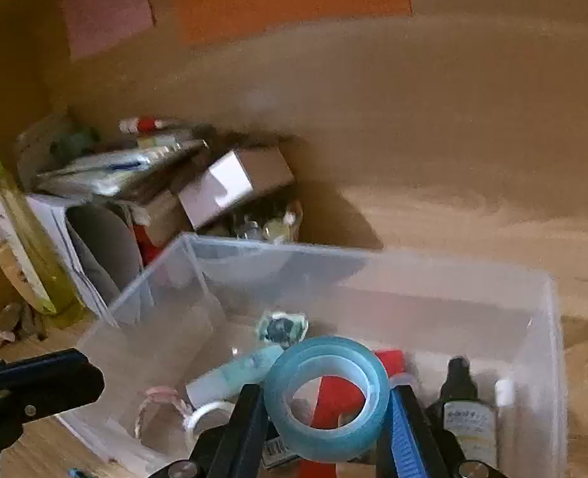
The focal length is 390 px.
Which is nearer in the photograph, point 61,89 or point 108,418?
point 108,418

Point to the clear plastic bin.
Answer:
(553, 324)

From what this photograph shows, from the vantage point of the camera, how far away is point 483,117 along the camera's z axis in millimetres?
258

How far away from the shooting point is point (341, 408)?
8.31 inches

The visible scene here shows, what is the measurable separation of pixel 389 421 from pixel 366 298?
147 millimetres

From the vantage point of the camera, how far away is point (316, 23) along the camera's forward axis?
27.7 cm

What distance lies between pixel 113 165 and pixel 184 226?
3.49 inches

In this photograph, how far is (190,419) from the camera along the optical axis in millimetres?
197

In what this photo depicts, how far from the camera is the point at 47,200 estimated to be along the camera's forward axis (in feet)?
0.957

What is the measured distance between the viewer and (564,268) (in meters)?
0.277

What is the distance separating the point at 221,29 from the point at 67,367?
11.61 inches

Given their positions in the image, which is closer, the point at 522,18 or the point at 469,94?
the point at 522,18

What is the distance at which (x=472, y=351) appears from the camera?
0.234 m

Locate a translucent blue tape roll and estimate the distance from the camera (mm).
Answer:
(328,397), 222 mm

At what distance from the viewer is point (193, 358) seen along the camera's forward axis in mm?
288

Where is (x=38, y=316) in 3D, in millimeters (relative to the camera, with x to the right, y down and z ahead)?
(-298, 76, 379)

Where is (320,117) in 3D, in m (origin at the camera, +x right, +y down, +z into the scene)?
(0.020, -0.103, 0.320)

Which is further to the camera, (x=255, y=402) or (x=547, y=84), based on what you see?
(x=547, y=84)

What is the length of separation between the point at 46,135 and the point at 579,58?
529mm
